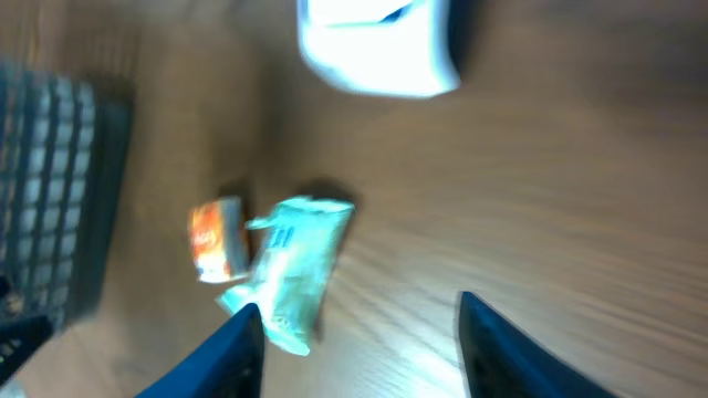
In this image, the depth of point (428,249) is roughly 0.244 m.
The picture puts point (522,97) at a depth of 0.214 m.
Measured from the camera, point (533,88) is 0.210 m away.
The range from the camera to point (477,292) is 0.225 m.
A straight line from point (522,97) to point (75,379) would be 0.719 m long.
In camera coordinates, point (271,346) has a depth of 0.322 m.
